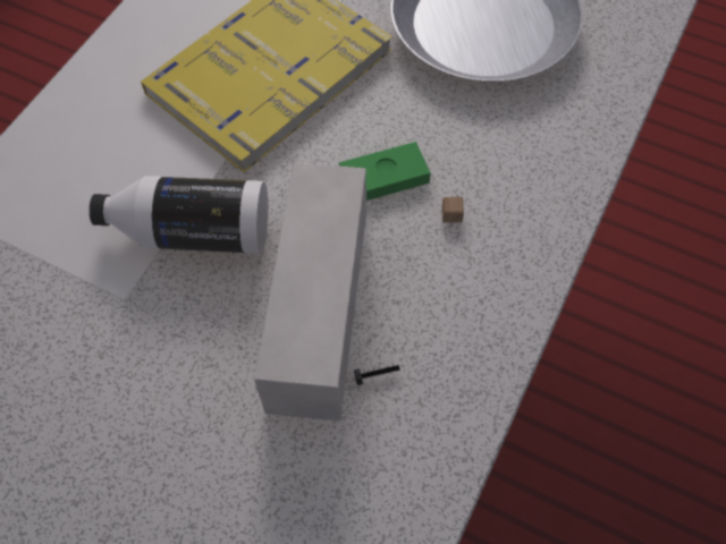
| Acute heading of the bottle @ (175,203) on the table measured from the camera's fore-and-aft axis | 86° |
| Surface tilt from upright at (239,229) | 37° |
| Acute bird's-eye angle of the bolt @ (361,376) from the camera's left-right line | 14° |
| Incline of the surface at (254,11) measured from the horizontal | 0° |
